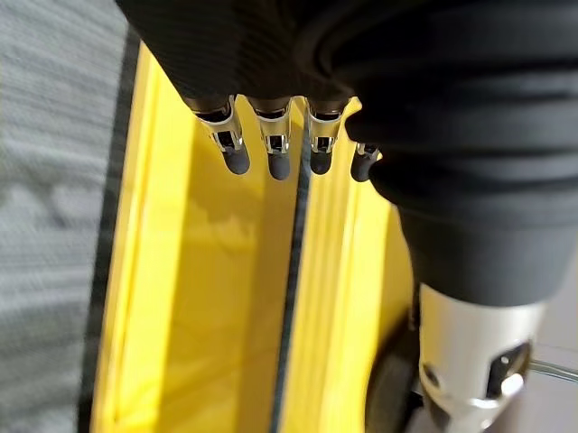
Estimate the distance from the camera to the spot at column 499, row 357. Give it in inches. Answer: Around 2.5 inches.
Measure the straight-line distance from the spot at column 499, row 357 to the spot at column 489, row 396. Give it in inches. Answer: Around 0.5 inches.
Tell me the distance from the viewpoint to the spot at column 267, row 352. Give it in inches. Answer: Around 22.8 inches.
